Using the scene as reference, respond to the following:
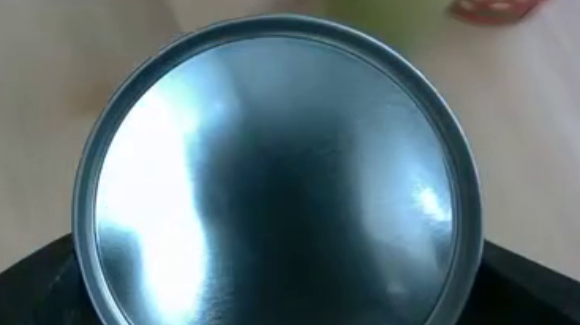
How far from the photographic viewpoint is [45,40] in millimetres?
268

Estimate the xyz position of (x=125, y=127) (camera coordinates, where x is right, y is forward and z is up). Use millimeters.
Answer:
(-28, 84, 6)

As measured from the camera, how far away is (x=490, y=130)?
0.787 feet

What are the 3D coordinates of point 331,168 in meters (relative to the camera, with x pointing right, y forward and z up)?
(0.006, 0.087, -0.001)

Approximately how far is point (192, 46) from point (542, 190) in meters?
0.20

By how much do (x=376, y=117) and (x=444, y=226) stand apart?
0.02m

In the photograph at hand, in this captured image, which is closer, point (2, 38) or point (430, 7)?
point (430, 7)

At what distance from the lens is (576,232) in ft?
0.77

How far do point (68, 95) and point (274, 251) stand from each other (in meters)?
0.22

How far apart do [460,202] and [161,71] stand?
54mm

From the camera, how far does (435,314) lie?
8.3cm

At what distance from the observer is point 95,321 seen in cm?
8.8

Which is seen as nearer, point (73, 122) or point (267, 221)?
point (267, 221)

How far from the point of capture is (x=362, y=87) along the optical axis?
0.292ft

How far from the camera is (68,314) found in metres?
0.08

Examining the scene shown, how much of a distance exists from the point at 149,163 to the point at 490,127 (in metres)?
0.19

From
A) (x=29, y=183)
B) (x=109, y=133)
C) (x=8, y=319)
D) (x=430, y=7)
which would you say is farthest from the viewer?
(x=29, y=183)

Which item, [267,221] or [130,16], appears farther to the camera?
[130,16]

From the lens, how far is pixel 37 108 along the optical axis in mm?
260

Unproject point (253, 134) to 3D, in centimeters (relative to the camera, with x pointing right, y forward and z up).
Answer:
(-0.6, 8.7, 0.5)

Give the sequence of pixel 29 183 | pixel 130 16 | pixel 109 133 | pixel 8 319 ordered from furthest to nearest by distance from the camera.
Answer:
pixel 130 16 → pixel 29 183 → pixel 109 133 → pixel 8 319

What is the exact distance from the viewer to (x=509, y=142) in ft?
0.79
